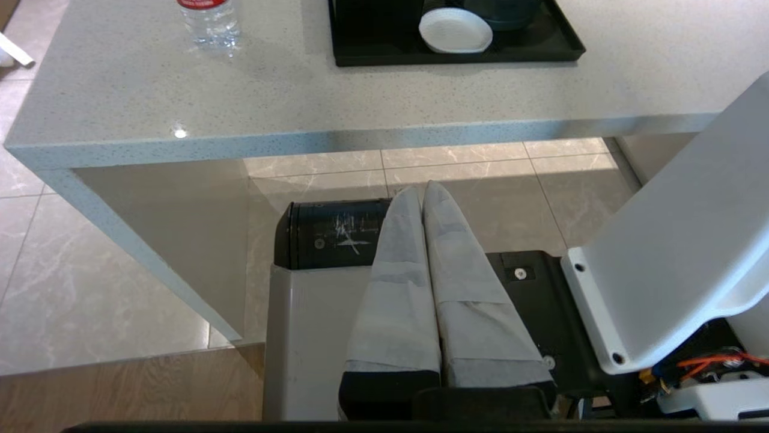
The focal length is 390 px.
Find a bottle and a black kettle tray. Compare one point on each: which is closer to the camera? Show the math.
Bottle: pixel (212, 30), depth ≈ 48.1 cm
Black kettle tray: pixel (545, 42), depth ≈ 56.9 cm
Comparison: 48.1 < 56.9
Answer: bottle
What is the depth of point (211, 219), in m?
0.942
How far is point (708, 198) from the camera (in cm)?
29.4
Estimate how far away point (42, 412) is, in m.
1.052
